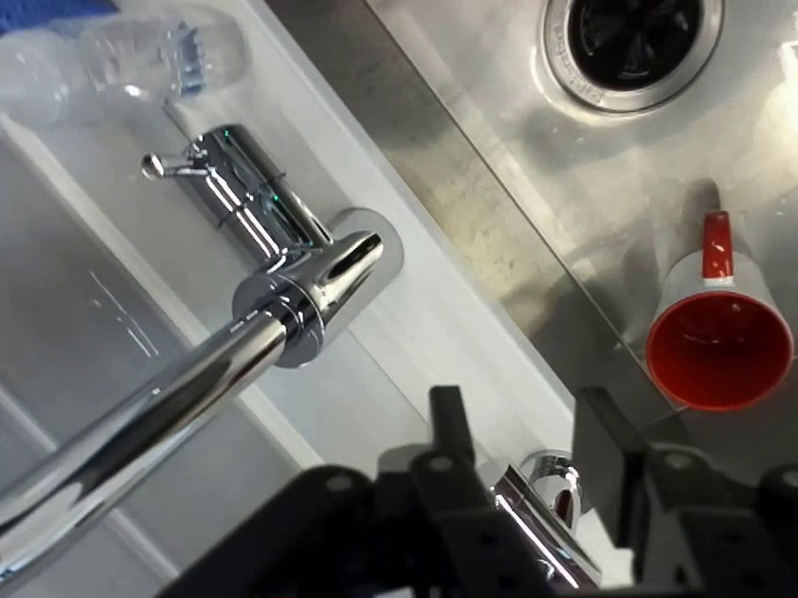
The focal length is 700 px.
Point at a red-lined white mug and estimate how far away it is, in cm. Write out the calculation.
Position in the image: (718, 348)
Opposite edges: (676, 265), (747, 405)
Apparent span = √((747 − 676)² + (405 − 265)²) = 157 px
Physical span ≈ 11.1 cm
Depth = focal length × physical span / apparent span = 700 × 11.1 / 157 = 49.5 cm
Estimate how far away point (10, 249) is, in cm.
34.0
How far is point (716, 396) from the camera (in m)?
0.48
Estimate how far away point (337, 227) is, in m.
0.42
